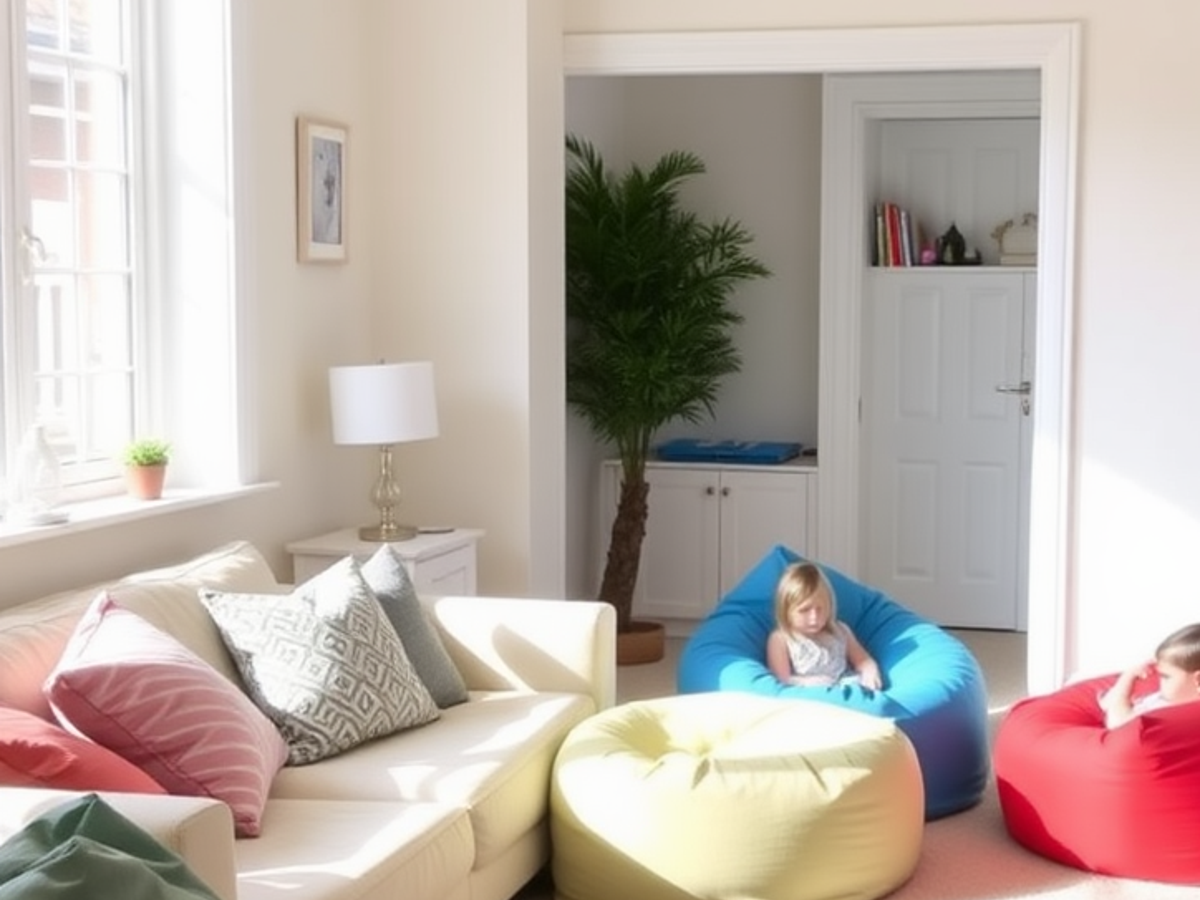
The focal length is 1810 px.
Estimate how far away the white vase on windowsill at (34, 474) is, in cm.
407.0
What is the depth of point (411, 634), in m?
4.199
